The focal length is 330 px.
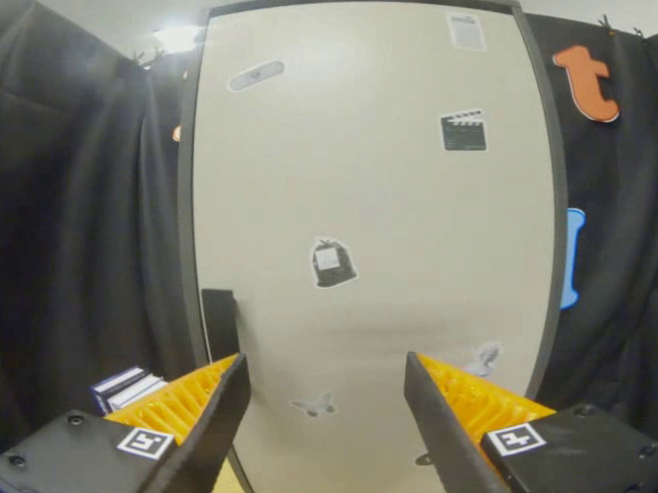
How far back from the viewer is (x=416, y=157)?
0.283 metres

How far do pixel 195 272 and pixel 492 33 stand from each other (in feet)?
1.405

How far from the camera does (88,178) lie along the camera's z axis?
2.348 ft

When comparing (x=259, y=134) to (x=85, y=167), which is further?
(x=85, y=167)

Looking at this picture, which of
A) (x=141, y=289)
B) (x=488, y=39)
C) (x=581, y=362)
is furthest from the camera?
(x=141, y=289)

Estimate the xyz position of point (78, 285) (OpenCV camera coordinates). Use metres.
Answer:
(-0.647, 0.128, 0.679)

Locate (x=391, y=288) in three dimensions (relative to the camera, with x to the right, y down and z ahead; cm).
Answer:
(5.7, 4.5, 30.1)

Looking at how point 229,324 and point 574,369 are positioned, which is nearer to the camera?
point 229,324

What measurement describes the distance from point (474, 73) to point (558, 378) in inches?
35.06

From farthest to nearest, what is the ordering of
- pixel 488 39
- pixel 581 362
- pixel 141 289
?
pixel 141 289 → pixel 581 362 → pixel 488 39

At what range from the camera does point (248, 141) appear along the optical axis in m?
0.297

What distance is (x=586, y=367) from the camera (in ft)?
2.139

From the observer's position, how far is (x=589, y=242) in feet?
1.944

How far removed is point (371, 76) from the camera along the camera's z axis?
27.7 centimetres

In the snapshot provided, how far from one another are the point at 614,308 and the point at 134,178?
142.8 cm

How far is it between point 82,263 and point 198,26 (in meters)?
0.733

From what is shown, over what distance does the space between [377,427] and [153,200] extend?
900mm

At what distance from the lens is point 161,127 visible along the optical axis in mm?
889

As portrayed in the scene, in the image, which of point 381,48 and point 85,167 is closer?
point 381,48

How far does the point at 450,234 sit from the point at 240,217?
19.6 cm

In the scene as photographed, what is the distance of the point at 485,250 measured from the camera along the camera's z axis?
0.287 m

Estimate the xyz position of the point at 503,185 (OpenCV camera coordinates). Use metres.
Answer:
(0.163, -0.064, 0.277)

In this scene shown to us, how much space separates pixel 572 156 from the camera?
567 millimetres
